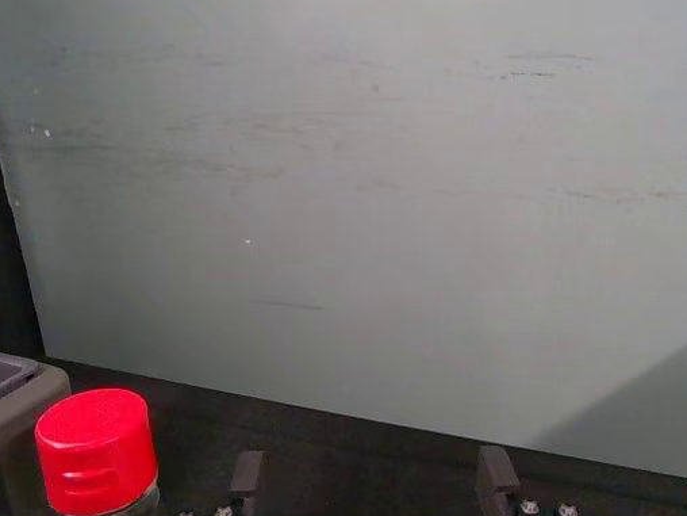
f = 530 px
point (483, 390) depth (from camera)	28.4 inches
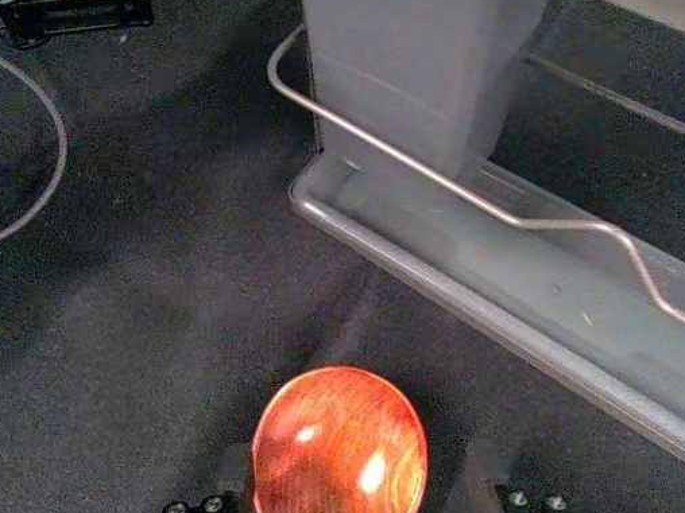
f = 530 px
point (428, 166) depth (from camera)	7.2 inches
